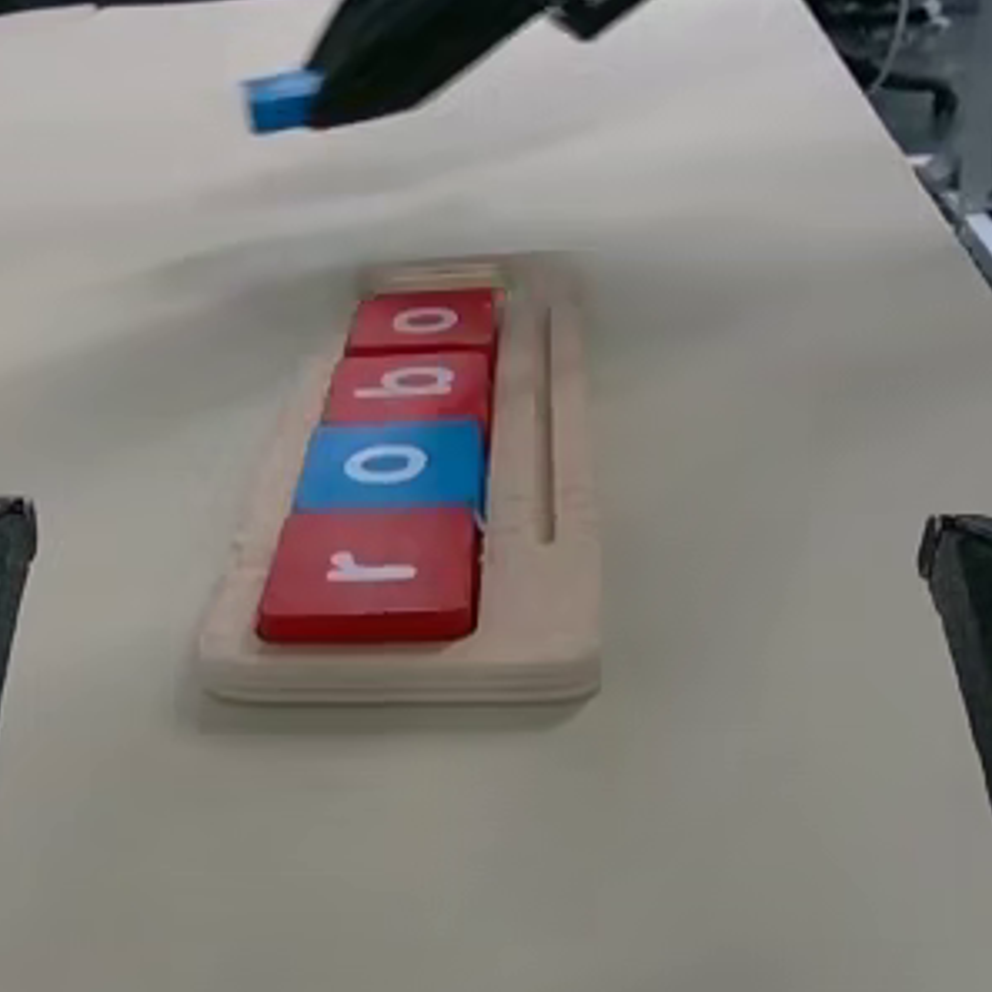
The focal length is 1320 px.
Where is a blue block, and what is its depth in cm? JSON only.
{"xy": [395, 462], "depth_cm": 23.4}
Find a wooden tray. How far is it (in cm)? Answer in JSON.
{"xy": [536, 642], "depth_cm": 19.2}
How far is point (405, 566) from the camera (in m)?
0.205
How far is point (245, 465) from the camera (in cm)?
26.5
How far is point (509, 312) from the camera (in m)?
0.297
